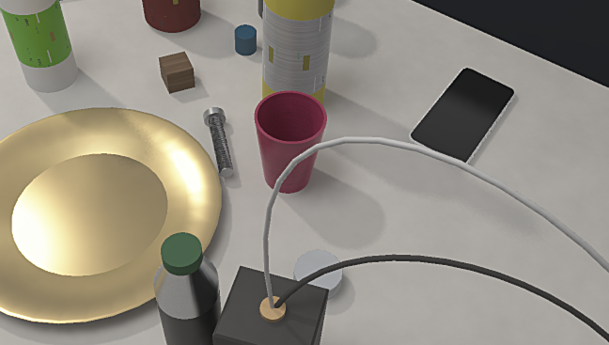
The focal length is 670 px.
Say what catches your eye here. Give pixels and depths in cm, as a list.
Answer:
- phone [462, 116]: 81.2 cm
- bottle [187, 299]: 52.2 cm
- cube [177, 72]: 79.6 cm
- plate [79, 213]: 69.9 cm

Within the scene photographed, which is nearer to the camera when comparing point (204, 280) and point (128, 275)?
point (204, 280)

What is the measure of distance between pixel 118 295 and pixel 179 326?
0.11 meters

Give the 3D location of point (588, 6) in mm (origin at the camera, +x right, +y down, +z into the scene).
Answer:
(436, -255, 1008)

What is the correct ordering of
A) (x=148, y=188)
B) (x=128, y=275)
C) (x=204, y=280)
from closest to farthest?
(x=204, y=280), (x=128, y=275), (x=148, y=188)

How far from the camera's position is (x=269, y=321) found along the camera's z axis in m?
0.51

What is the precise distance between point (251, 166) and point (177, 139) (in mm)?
87

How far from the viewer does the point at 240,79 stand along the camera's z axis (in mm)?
840

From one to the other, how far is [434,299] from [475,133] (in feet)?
0.75

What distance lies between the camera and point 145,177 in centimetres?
73.3

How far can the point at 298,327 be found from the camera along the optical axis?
506 mm

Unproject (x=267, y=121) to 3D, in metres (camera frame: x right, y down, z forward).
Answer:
(-0.039, -0.053, 0.709)

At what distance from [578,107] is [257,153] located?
0.42 metres

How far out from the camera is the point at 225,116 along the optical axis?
779 millimetres

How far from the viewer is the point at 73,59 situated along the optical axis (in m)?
0.81

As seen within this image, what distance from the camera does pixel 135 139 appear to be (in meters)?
0.76

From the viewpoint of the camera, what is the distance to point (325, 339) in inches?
24.88
